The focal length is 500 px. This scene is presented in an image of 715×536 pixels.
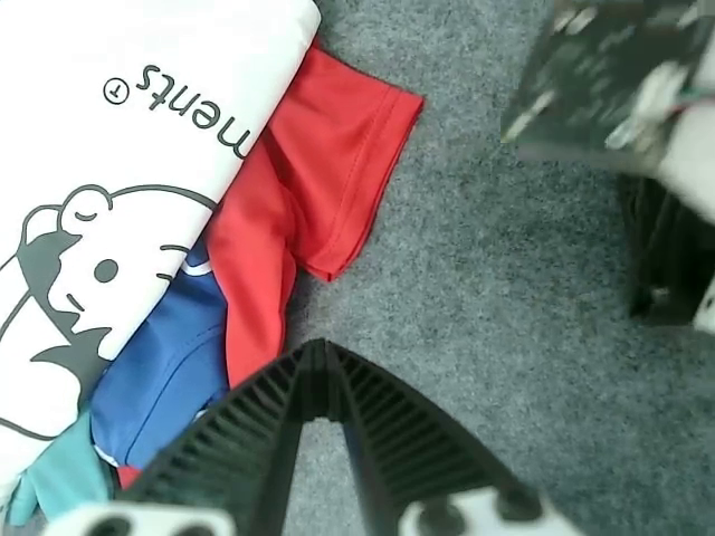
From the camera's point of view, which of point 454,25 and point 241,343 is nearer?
point 241,343

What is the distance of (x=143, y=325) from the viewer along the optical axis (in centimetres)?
22.6

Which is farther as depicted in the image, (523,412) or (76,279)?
(523,412)

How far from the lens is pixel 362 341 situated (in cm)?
25.2

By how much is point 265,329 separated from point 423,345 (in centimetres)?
7.8

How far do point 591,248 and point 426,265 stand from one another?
0.255ft

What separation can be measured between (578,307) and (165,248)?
7.50 inches

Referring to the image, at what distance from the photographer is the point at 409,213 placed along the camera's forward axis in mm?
251

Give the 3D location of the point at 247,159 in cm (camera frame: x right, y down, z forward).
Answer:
(-5.0, -5.1, 23.3)

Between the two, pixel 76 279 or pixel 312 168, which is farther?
pixel 312 168

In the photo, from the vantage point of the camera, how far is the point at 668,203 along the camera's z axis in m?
0.216

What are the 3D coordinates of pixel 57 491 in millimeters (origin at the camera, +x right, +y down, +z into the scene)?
(-150, 112, 254)

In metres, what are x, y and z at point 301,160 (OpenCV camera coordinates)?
(-0.026, -0.052, 0.241)

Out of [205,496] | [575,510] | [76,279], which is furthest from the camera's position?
[575,510]

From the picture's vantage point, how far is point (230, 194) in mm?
229

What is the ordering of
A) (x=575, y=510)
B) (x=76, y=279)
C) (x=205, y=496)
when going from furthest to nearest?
(x=575, y=510) → (x=76, y=279) → (x=205, y=496)

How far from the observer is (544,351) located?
0.242 metres

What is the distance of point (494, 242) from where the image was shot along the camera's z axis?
0.245 meters

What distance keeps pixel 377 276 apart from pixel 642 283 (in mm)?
123

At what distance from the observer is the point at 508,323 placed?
24.4 centimetres

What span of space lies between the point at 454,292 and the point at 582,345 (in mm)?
65

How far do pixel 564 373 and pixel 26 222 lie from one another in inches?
10.04

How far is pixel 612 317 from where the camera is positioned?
0.238 m
